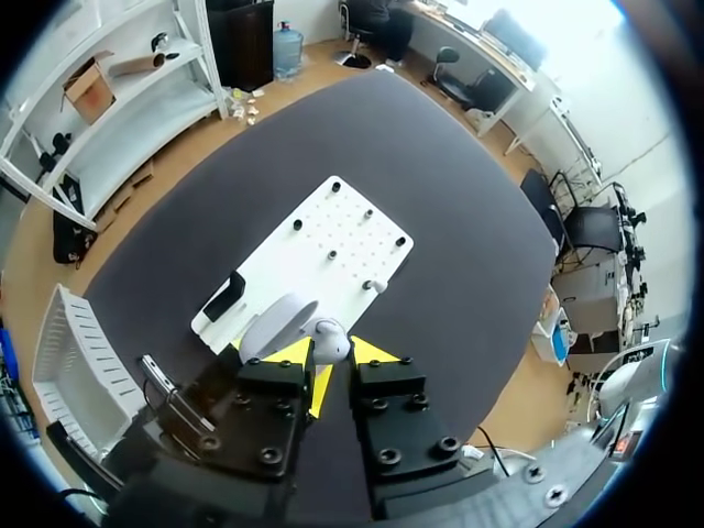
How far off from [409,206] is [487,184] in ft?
0.75

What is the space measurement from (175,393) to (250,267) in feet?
0.66

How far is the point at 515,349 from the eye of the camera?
13.11 inches

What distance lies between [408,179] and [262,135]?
0.26m

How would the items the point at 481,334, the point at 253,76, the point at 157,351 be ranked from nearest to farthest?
the point at 157,351 → the point at 481,334 → the point at 253,76

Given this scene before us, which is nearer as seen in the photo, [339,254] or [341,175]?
[339,254]

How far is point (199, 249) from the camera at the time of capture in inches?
11.12

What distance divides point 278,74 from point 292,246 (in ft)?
5.53

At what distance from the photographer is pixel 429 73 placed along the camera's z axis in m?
1.68

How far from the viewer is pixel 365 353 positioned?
0.311 feet

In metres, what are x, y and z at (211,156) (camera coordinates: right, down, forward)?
(-0.208, -0.165, 0.317)

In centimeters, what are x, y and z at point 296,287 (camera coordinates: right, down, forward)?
(-5.3, 3.9, 28.9)

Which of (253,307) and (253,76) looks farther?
(253,76)

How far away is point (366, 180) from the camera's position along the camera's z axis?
350 millimetres

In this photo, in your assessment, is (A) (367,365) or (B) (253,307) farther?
(B) (253,307)

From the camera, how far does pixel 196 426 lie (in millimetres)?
90

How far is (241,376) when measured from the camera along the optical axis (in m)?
0.07

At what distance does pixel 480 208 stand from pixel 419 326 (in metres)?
0.26

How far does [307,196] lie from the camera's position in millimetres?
327

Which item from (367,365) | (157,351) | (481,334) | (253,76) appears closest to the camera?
(367,365)

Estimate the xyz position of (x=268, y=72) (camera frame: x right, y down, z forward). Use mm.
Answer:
(-480, -1282, 1183)

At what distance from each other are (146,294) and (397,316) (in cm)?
36.7

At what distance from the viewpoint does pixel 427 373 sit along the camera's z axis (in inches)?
11.64
